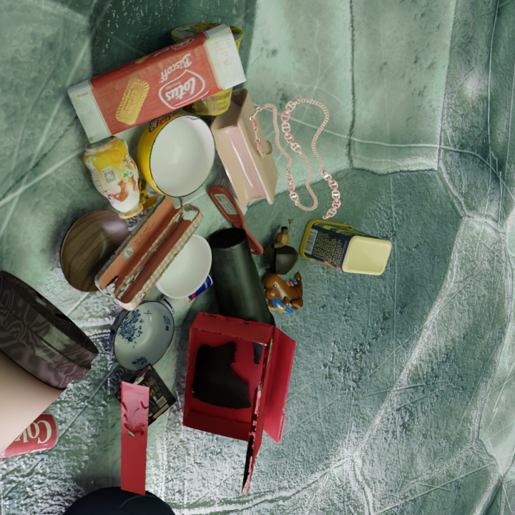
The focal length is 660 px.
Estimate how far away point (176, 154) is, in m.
0.90
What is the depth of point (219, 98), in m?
0.86
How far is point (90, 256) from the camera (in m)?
0.90
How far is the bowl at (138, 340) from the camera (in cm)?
101.3
